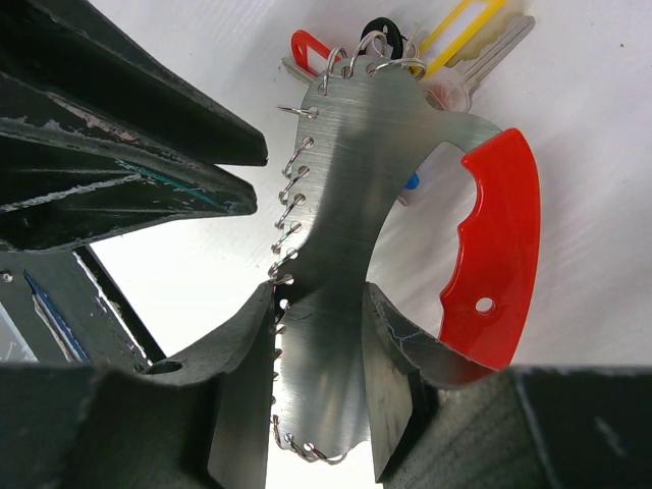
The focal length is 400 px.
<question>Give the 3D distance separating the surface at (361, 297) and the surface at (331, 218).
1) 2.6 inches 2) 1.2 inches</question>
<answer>2)</answer>
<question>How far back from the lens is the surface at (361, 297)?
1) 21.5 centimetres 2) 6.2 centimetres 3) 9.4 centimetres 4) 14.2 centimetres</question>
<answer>4)</answer>
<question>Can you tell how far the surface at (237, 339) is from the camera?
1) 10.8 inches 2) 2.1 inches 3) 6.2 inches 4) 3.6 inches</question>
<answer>4)</answer>
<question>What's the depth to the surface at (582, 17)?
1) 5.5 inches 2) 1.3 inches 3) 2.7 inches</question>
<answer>1)</answer>
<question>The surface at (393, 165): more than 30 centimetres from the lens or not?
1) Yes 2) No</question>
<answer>2)</answer>
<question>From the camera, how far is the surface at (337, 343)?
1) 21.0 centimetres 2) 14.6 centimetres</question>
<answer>2)</answer>
